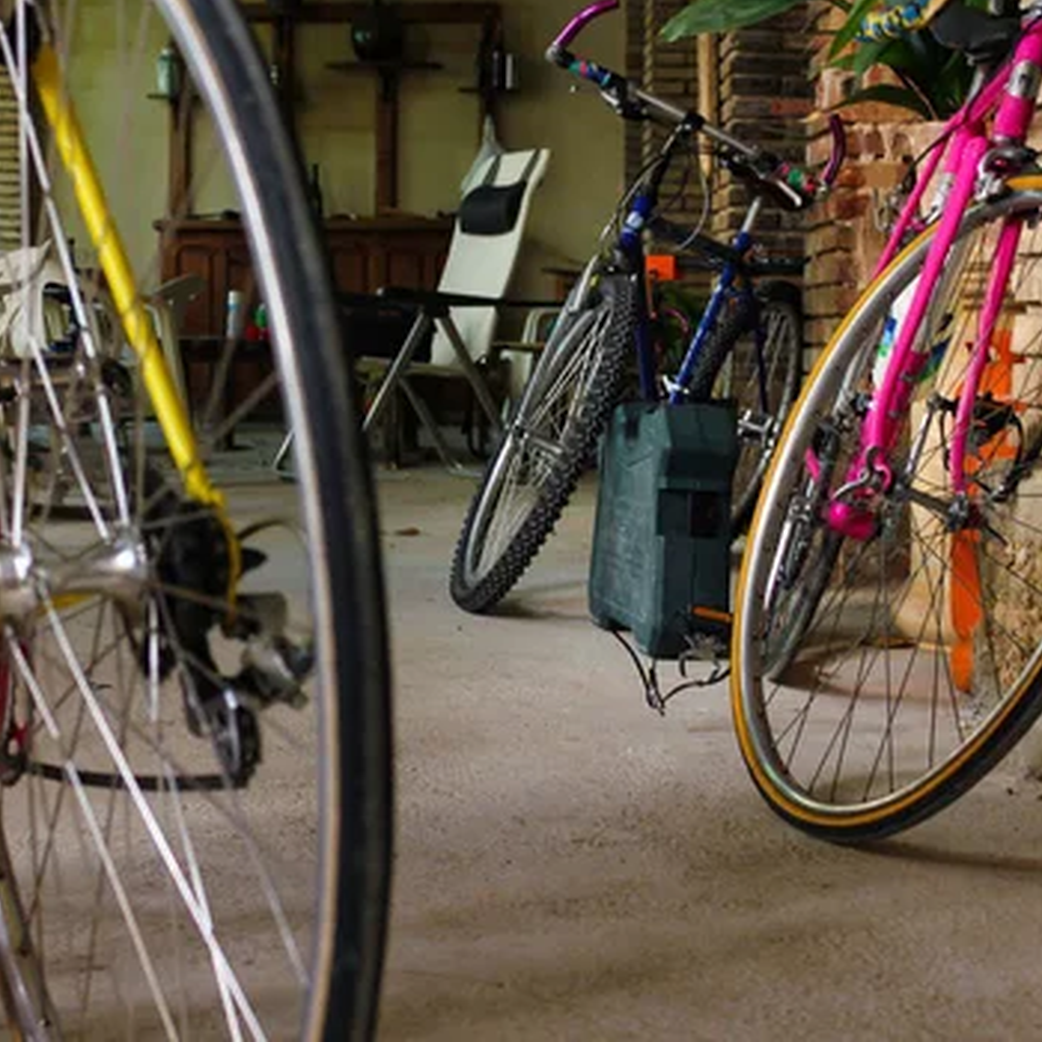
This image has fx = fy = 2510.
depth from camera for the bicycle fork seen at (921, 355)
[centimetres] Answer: It's roughly 220 centimetres from the lens.
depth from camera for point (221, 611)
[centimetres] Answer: It's roughly 138 centimetres from the lens.
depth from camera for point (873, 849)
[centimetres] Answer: It's roughly 209 centimetres from the lens.
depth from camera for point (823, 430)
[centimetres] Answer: It's roughly 222 centimetres from the lens.
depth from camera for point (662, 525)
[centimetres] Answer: It's roughly 275 centimetres from the lens.
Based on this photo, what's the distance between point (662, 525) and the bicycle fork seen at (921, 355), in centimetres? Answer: My estimate is 61 centimetres.
